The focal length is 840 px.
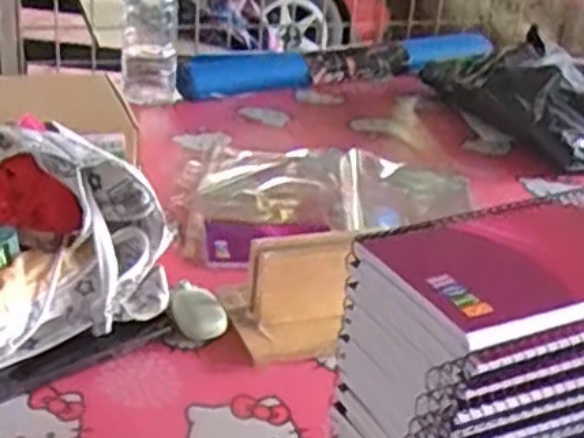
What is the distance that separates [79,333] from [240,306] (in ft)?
0.457

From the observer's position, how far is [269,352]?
67.2 centimetres

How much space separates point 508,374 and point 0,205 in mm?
467

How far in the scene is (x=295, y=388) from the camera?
2.098 feet

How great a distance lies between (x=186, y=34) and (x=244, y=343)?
82.6 cm

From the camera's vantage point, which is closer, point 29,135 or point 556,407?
point 556,407

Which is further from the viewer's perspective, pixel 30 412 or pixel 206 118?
pixel 206 118

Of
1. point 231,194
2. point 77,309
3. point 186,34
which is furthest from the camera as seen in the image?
point 186,34

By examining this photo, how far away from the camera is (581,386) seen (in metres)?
0.373

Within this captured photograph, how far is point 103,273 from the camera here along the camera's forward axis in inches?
26.03

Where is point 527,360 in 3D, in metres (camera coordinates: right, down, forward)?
(0.095, 0.057, 0.347)

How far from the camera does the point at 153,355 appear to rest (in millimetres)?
661

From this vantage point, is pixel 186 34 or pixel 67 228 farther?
pixel 186 34

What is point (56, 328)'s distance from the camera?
638 millimetres

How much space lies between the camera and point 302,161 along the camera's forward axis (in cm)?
104.1

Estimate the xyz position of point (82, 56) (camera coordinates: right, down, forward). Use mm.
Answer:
(-352, -273, 1383)

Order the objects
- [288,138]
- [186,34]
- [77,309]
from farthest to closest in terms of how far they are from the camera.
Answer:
1. [186,34]
2. [288,138]
3. [77,309]

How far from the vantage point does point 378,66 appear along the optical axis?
1388 mm

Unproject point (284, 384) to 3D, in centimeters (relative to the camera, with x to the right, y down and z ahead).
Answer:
(-0.6, 12.7, 64.2)

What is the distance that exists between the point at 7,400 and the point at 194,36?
92.8cm

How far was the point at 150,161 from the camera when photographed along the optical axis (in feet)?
3.561

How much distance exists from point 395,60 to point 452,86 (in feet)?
0.662
